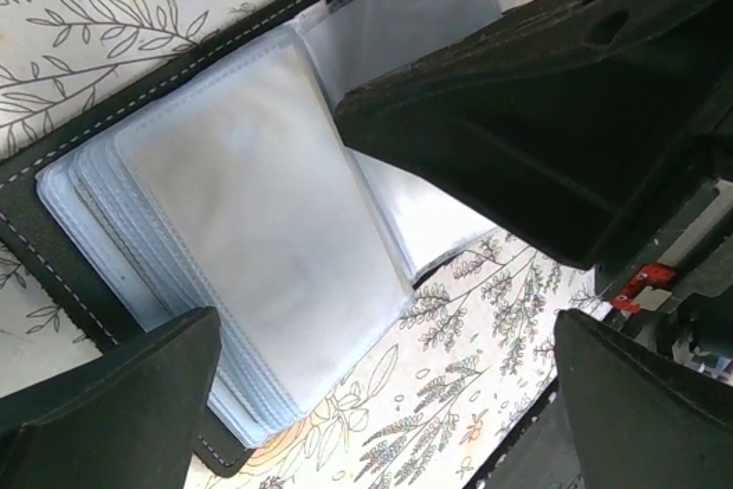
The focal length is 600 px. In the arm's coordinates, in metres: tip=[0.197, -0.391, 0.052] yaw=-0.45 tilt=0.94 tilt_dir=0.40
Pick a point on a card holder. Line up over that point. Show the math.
Card holder: pixel (6, 203)
Going straight down, the gripper lands at: (321, 290)
Error right in the image ≈ -0.071 m
Error up in the image ≈ 0.030 m
Image right, in the arm's axes = (cos(yaw), sin(yaw)) = (cos(-0.45), sin(-0.45)) = (0.900, -0.435)
Image up, in the arm's axes = (-sin(yaw), cos(yaw)) = (0.435, 0.900)
Move = error right × image right + error up × image up = -0.071 × (0.900, -0.435) + 0.030 × (0.435, 0.900) = (-0.051, 0.058) m
Target = tip + move = (0.197, -0.391) + (-0.051, 0.058) = (0.146, -0.333) m
Length of the move = √((-0.051)² + 0.058²) = 0.077 m
Lined up before the move (within 0.02 m)? 0.077 ≥ 0.02, so no
